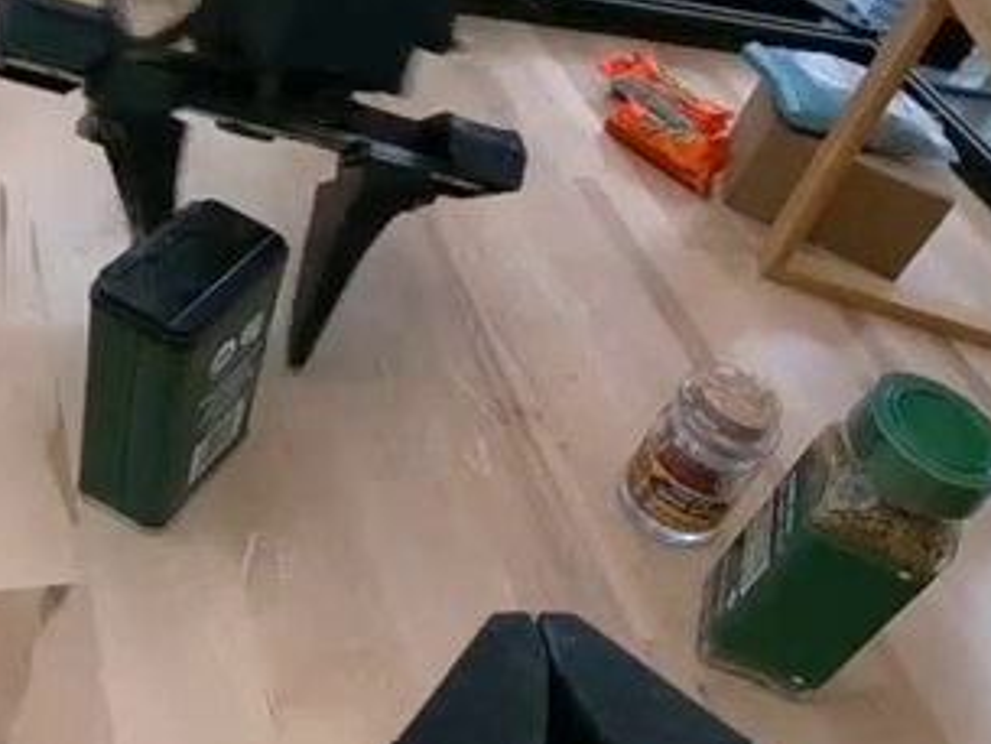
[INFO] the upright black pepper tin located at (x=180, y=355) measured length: 0.10 m.
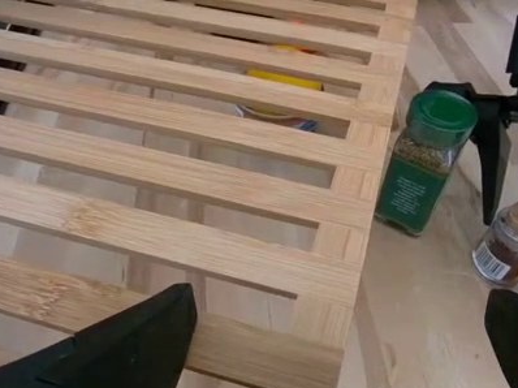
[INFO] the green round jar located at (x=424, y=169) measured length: 0.11 m.
